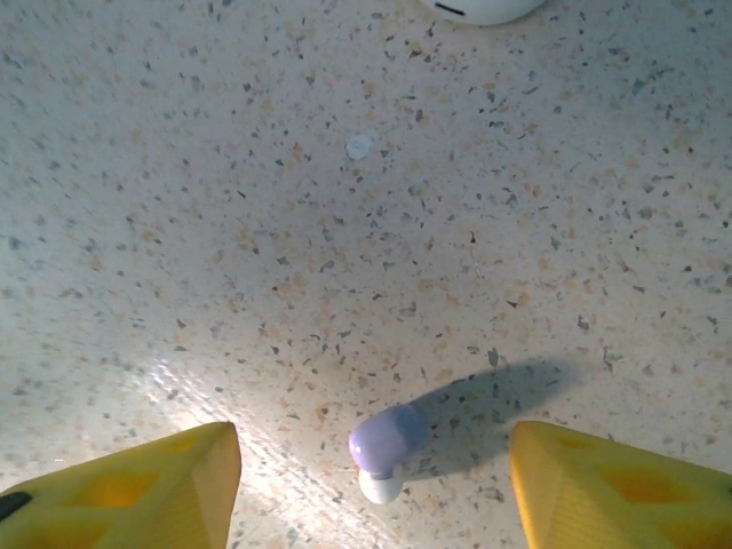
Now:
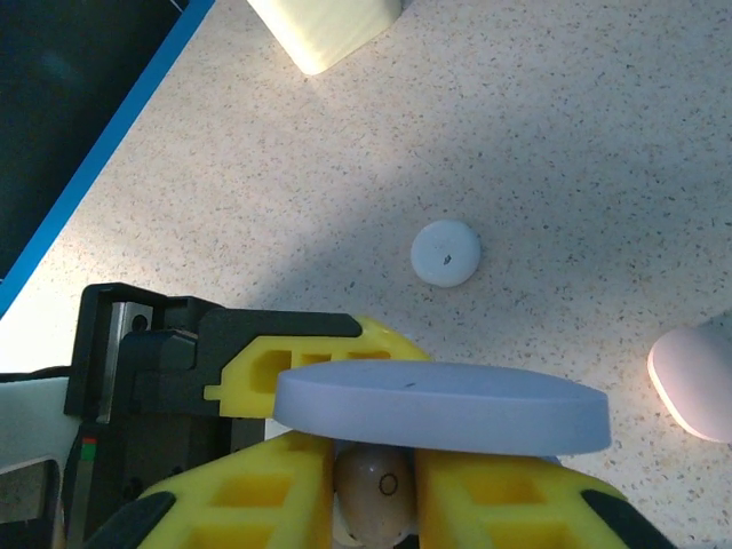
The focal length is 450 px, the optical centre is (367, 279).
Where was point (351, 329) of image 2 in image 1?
moved
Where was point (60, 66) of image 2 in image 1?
out of view
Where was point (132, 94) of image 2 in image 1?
out of view
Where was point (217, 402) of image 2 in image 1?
moved
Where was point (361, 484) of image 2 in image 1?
moved
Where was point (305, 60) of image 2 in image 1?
out of view
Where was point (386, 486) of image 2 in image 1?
moved
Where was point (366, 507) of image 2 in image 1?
moved
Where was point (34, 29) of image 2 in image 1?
out of view
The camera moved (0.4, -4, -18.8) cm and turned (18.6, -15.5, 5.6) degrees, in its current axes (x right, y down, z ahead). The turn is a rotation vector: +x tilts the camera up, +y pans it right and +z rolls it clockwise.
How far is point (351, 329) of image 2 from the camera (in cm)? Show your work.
Same point in image 1: it moved, so can't triangulate
Estimated depth: about 11.1 cm
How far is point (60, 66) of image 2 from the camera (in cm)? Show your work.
Same point in image 1: out of view, so can't triangulate
Estimated depth: about 52.7 cm
